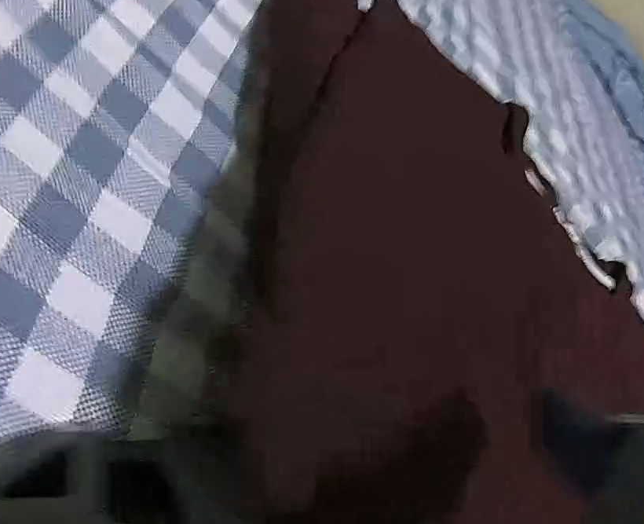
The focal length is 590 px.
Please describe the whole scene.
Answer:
A large piece of dark maroon cloth fills the middle of the view. On the left is a blue-grey and white checked fabric, and at the upper right is a bunched pale blue and white patterned fabric. Blurry dark shapes, probably parts of the gripper, show along the bottom edge.
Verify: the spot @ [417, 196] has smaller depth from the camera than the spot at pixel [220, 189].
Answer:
No.
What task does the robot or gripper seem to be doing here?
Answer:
Handling cloth or laundry
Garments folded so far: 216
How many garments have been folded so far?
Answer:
So far, 216 garments have been folded.
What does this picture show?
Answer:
It is a close-up of dark reddish-brown cloth lying between a checked fabric and a rumpled light blue and white one.
